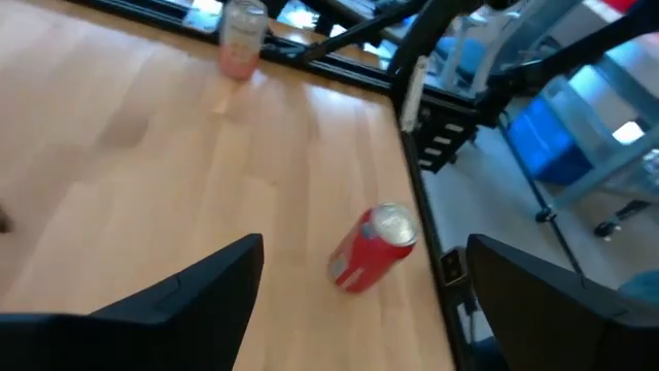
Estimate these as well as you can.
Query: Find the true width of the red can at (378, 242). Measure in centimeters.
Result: Probably around 5.8 cm.
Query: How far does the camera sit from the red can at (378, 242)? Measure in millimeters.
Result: Depth: 336 mm.
